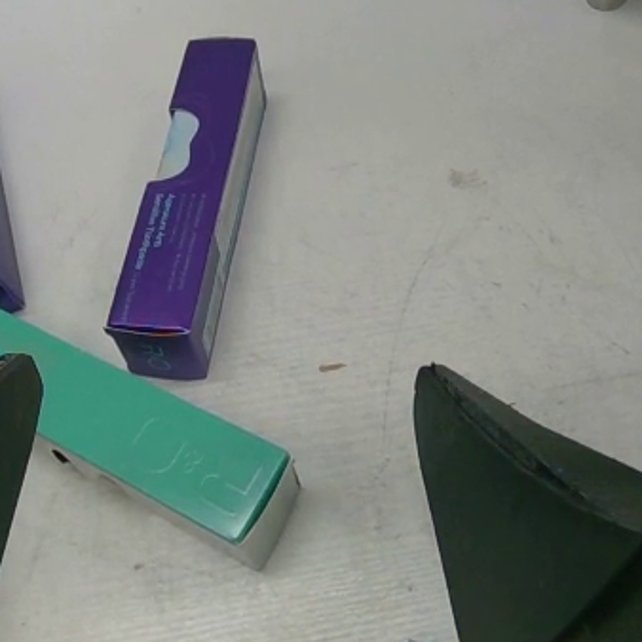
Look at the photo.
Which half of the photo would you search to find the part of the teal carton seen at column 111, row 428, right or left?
left
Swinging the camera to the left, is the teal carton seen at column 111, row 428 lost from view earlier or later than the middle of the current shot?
later
